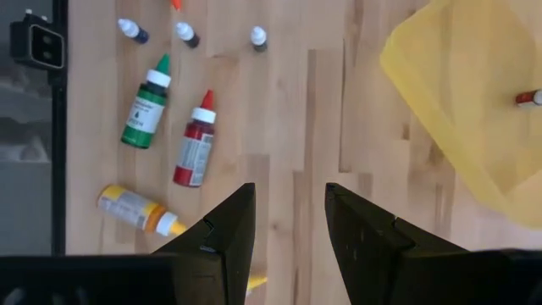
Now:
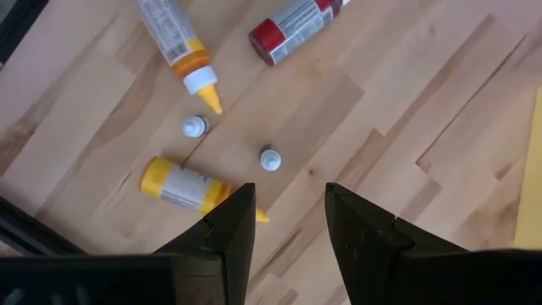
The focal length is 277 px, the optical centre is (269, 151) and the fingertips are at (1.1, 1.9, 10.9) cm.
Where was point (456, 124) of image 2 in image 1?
[345, 127]
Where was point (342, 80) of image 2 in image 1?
[249, 158]
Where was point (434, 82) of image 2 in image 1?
[309, 113]
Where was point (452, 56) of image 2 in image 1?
[307, 89]
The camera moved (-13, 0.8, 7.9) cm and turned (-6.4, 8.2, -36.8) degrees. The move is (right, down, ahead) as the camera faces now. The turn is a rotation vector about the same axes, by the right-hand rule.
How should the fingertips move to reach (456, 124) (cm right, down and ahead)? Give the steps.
Match in image 1: (345, 127)
Lens distortion: small
Without the rotation = (345, 127) rotated by (6.4, -8.2, 36.8) degrees = (315, 136)
Shift in x = 315 - 456 = -141 px
Pixels from centre = 315 - 269 = 46 px
Depth = (focal length · move right - pixels from centre · move ahead) / shift = (277 · (-13) - 46 · 7.9) / (-141) = (-3601 - 363.4) / (-141) = -3964.4 / (-141) = 28.1 cm
Right of the camera = (x - centre x) · depth / focal length = (456 - 269) · 28.1 / 277 = 19.0 cm
Down from the camera = (y - centre y) · depth / focal length = (124 - 151) · 28.1 / 277 = -2.7 cm
From the fingertips = (right, down, depth) - fingertips = (19.0, -2.7, 28.1) - (1.1, 1.9, 10.9) = (17.9, -4.6, 17.2) cm
Between the fingers? no
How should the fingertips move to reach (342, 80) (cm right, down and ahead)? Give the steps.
Match in image 1: (249, 158)
Lens distortion: small
Without the rotation = (249, 158) rotated by (6.4, -8.2, 36.8) degrees = (220, 103)
Shift in x = 220 - 342 = -122 px
Pixels from centre = 220 - 269 = -49 px
Depth = (focal length · move right - pixels from centre · move ahead) / shift = (277 · (-13) - (-49) · 7.9) / (-122) = (-3601 - (-387.1)) / (-122) = -3213.9 / (-122) = 26.3 cm
Right of the camera = (x - centre x) · depth / focal length = (342 - 269) · 26.3 / 277 = 6.9 cm
Down from the camera = (y - centre y) · depth / focal length = (80 - 151) · 26.3 / 277 = -6.7 cm
From the fingertips = (right, down, depth) - fingertips = (6.9, -6.7, 26.3) - (1.1, 1.9, 10.9) = (5.8, -8.6, 15.4) cm
Between the fingers? no
